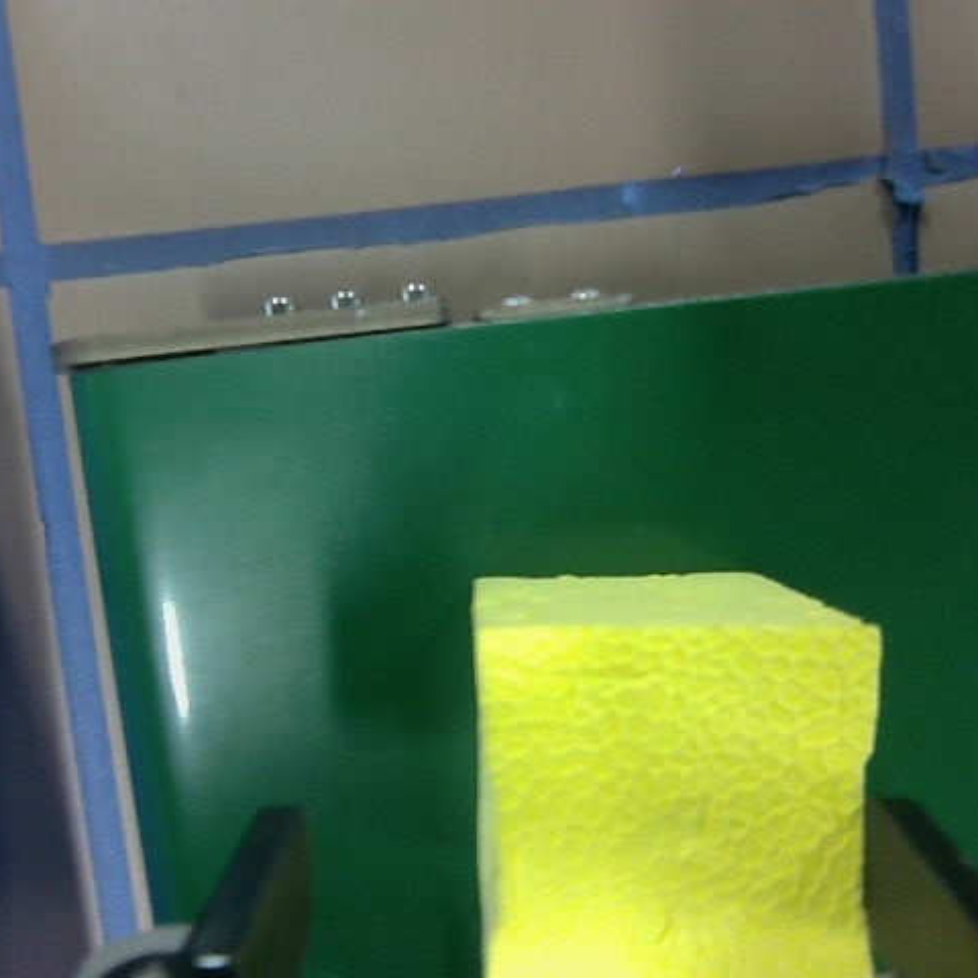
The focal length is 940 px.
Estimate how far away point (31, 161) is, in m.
0.252
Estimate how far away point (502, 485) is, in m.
0.194
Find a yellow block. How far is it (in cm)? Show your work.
Position in the image: (673, 773)
Edge pixels: (477, 775), (866, 775)
Apparent size = 866 - 477 = 389 px
Physical size ≈ 5.9 cm
Distance = focal length × physical size / apparent size = 940 × 5.9 / 389 = 14.3 cm
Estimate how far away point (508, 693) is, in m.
0.143
